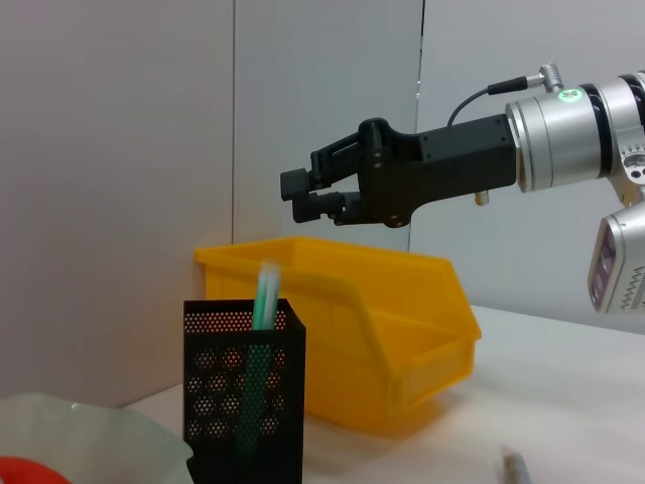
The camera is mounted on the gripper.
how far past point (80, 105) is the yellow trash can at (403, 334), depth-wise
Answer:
about 4.8 in
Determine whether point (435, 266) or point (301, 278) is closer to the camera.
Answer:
point (301, 278)
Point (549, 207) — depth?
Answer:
about 33.0 in
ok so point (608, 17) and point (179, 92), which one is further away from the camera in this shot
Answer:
point (608, 17)
